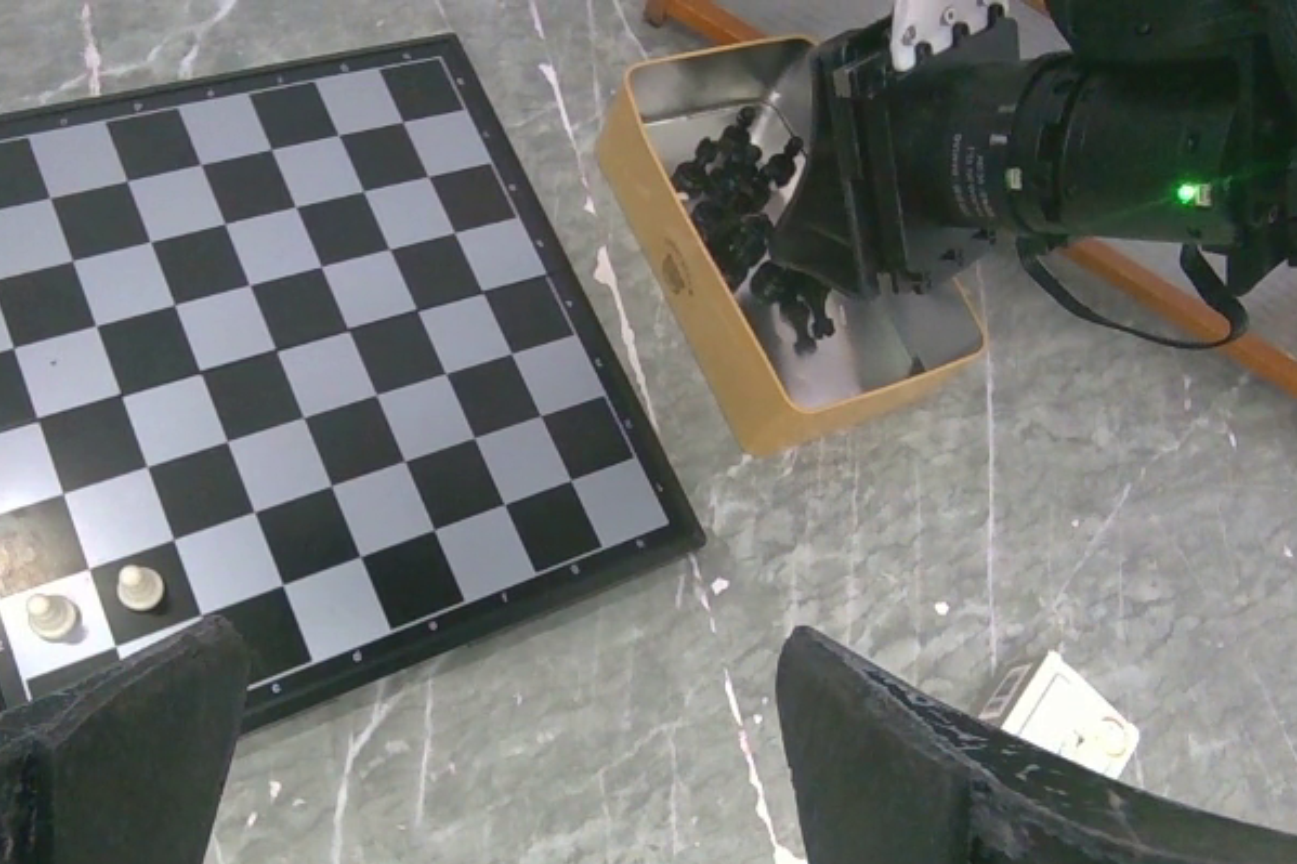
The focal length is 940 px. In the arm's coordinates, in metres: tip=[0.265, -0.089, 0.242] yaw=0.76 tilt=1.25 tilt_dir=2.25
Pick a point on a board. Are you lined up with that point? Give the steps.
Board: at (258, 380)
Going straight down, the gripper lands at: (393, 771)
Error right in the image: about -0.067 m
Error up in the image: about 0.152 m
Image right, in the arm's axes = (cos(yaw), sin(yaw)) = (cos(0.76), sin(0.76)) = (0.725, 0.689)
Image up, in the arm's axes = (-sin(yaw), cos(yaw)) = (-0.689, 0.725)
Move = error right * image right + error up * image up = -0.067 * (0.725, 0.689) + 0.152 * (-0.689, 0.725) = (-0.153, 0.064) m
Goal = tip + move = (0.265, -0.089) + (-0.153, 0.064) = (0.112, -0.025) m
Length of the move = sqrt((-0.153)^2 + 0.064^2) = 0.166 m
Lined up (within 0.02 m)? 0.166 >= 0.02, so no
